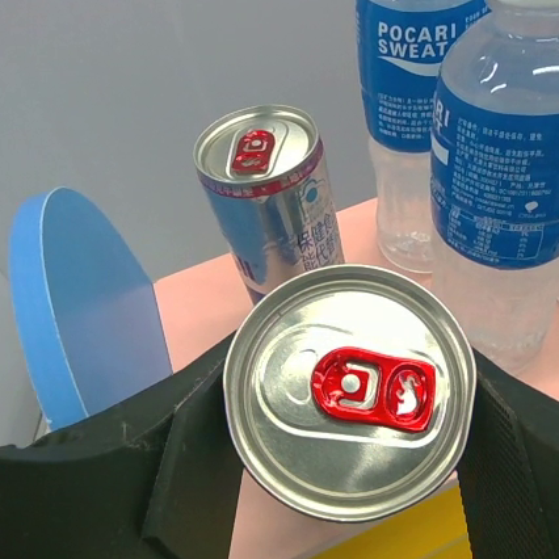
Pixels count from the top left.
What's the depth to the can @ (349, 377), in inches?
It's about 4.1 in away.
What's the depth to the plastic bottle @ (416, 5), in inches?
It's about 8.1 in away.
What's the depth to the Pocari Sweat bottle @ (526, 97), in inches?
It's about 6.1 in away.
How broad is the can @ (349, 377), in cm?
I'd put it at 5.0 cm.
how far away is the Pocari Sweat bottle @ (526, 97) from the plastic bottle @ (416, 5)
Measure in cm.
approx 8.0 cm
